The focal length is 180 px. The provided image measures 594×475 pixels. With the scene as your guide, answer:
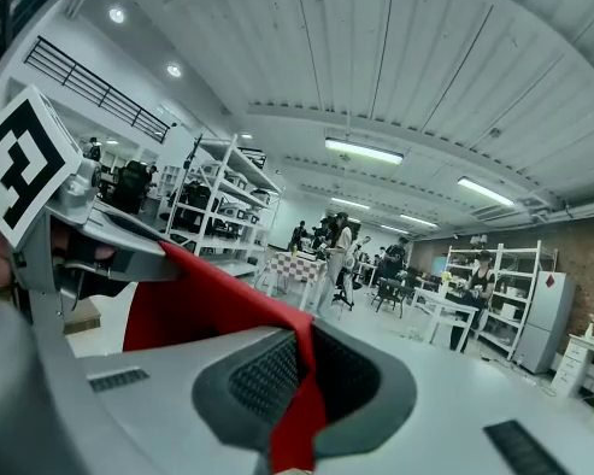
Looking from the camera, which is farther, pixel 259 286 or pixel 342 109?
pixel 259 286

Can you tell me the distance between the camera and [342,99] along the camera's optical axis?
2056 millimetres

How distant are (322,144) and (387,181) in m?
1.92

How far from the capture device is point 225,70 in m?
1.96

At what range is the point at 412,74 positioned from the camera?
4.164 ft

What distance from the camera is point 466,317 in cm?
171.7

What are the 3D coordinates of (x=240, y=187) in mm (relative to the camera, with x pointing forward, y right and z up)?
(2715, -886, 770)

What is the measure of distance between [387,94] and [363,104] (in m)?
0.38

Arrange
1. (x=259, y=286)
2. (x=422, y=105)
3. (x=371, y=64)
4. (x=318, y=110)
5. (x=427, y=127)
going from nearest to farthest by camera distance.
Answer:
(x=371, y=64) < (x=422, y=105) < (x=427, y=127) < (x=318, y=110) < (x=259, y=286)

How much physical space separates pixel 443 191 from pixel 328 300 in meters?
3.60

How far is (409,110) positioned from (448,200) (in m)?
3.13

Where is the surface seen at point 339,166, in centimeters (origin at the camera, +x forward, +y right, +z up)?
(424.7, 103.9, 175.2)

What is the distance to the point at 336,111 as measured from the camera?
233.6 cm

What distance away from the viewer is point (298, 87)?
6.764 ft

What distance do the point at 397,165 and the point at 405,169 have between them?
205 millimetres

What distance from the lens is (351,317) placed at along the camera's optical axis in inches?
118.04

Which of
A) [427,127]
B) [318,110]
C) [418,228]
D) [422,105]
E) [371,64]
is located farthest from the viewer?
[418,228]

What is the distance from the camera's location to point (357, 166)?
154.76 inches

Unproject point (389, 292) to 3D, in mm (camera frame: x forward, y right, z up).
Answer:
(3951, 2187, -1328)

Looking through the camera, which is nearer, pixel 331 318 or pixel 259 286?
pixel 331 318

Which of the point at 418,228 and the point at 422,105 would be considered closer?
the point at 422,105

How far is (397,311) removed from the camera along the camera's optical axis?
3.88 meters

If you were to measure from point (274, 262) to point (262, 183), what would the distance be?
69.34 inches
